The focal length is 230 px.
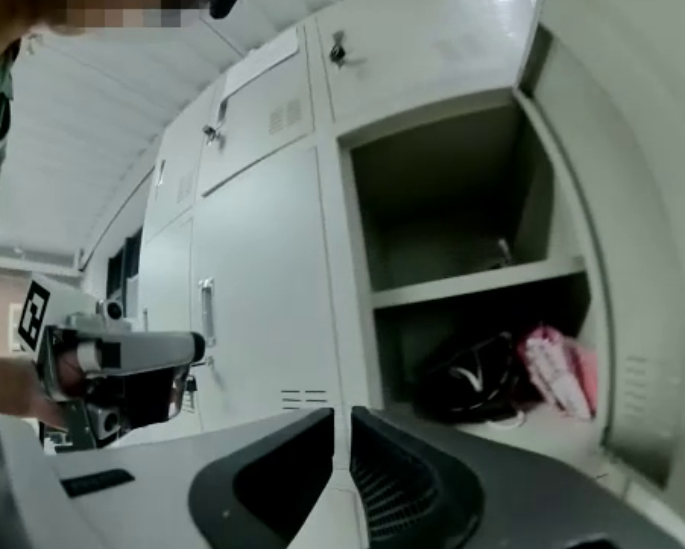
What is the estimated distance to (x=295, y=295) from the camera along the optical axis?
27.4cm

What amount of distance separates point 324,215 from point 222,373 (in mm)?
274

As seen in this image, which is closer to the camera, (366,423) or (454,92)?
(366,423)

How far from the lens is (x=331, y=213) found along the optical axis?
273mm

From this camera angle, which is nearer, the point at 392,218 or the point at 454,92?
the point at 454,92

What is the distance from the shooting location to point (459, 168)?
0.396 meters

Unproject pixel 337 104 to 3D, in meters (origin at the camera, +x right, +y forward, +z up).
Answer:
(-0.007, 0.302, 0.252)

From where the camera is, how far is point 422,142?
12.61 inches

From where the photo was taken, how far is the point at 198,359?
0.502 feet

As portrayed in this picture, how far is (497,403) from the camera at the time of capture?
281 mm

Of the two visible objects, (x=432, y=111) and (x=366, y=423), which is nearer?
(x=366, y=423)

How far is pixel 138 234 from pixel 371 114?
336.9cm

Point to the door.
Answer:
(684, 210)

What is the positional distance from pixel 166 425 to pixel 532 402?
2.317 ft

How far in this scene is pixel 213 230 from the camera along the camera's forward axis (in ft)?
1.213

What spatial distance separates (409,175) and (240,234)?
12.41 inches

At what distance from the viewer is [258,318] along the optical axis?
0.958 feet

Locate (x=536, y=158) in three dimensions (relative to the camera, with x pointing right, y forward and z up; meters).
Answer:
(0.296, 0.274, 0.183)

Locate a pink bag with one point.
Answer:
(558, 368)
